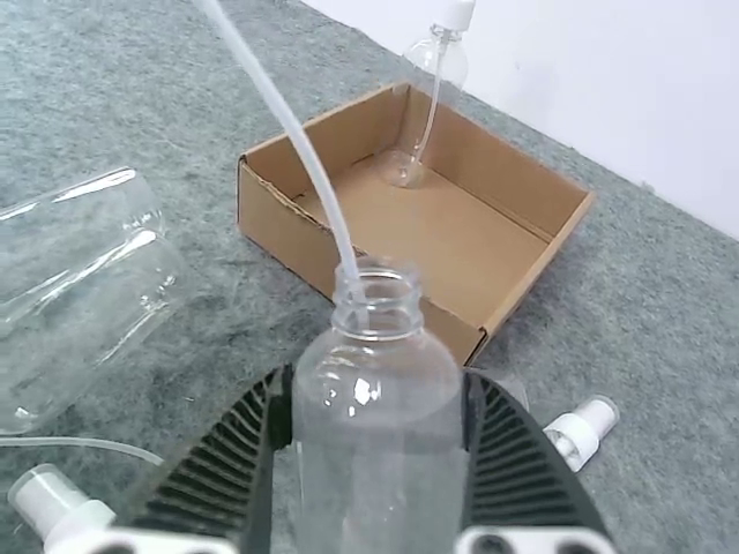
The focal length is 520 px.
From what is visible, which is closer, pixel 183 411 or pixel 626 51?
pixel 183 411

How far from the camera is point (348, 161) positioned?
0.367 meters

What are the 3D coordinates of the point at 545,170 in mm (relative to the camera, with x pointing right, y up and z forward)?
(108, 70, 341)

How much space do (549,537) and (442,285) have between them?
249mm

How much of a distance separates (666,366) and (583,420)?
9.6 centimetres

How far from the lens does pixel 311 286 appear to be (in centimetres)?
30.2

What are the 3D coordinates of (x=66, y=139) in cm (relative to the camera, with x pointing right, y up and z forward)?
(-20.1, 8.9, 33.3)

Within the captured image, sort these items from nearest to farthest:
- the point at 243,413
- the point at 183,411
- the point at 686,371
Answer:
the point at 243,413 → the point at 183,411 → the point at 686,371

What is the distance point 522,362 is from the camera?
299mm

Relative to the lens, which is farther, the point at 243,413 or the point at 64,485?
the point at 64,485

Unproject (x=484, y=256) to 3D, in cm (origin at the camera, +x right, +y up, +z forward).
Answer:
(6.9, 1.4, 34.7)

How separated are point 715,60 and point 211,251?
37.8 cm

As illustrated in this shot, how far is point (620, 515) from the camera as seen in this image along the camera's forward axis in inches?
9.98

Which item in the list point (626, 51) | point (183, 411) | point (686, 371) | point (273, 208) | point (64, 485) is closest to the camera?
point (64, 485)

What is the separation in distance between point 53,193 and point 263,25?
0.930 feet

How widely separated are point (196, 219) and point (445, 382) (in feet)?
0.767

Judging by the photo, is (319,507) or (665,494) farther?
(665,494)

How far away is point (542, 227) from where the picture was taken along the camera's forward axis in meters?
0.365

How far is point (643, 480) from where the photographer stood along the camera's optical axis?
0.880 feet

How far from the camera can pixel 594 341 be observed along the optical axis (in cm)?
32.3

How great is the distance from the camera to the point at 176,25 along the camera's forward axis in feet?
1.515

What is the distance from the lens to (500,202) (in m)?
0.374

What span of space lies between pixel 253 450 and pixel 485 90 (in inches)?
18.01
